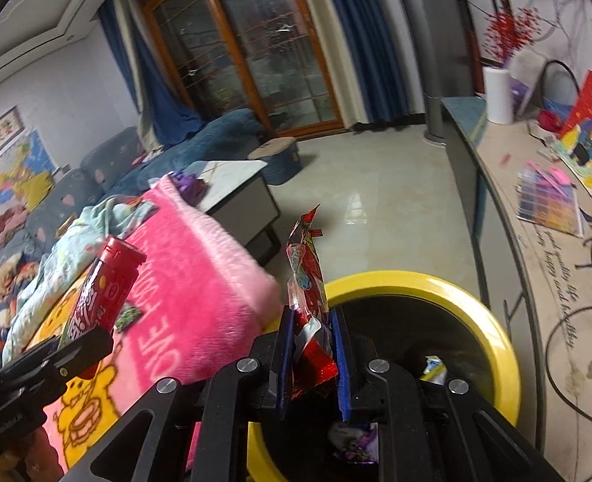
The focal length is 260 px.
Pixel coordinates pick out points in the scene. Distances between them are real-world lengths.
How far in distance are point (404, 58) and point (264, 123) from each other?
1457 mm

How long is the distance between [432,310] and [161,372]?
298mm

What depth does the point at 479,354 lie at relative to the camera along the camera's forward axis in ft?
0.638

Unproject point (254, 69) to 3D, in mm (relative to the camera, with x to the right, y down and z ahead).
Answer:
(-423, -1660, 2132)

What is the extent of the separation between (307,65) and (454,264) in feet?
6.812

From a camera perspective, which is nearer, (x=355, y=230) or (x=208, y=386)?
(x=208, y=386)

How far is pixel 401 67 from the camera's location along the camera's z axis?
1.532 metres

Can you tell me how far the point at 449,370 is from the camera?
26.8cm

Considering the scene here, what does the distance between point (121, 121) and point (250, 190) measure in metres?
3.088

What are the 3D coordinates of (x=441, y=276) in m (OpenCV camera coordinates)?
(0.511, 0.123, 0.818)

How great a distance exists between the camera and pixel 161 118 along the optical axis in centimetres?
222.9

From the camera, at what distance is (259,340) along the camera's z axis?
0.094m

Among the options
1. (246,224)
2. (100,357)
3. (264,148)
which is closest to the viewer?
(100,357)

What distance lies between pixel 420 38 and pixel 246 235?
152.2 cm

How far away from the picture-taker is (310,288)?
0.119 m

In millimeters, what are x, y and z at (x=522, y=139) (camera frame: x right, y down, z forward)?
(654, -307, 508)

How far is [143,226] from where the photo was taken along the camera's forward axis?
565mm

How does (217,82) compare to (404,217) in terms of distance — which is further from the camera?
(217,82)

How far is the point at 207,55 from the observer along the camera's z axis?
6.828ft

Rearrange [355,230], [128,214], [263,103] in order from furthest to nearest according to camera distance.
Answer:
[263,103] → [355,230] → [128,214]

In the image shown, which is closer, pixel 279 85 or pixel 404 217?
pixel 404 217

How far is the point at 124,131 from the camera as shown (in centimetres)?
255.1

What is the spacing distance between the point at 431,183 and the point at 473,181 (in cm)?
66.5
